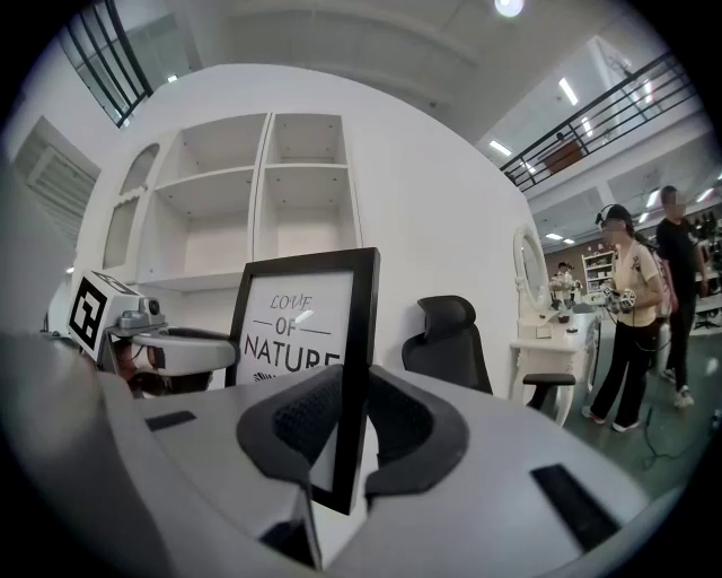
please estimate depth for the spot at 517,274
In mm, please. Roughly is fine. Close to 1019 millimetres.
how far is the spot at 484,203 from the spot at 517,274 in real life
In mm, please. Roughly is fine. Just about 590 millimetres.
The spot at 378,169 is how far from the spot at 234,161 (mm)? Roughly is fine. 753 millimetres or so.
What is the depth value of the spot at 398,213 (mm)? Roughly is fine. The spot at 398,213 sits about 797 millimetres away.
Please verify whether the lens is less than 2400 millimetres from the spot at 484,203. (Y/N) Y
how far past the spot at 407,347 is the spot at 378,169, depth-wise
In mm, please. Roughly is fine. That's about 252 millimetres.
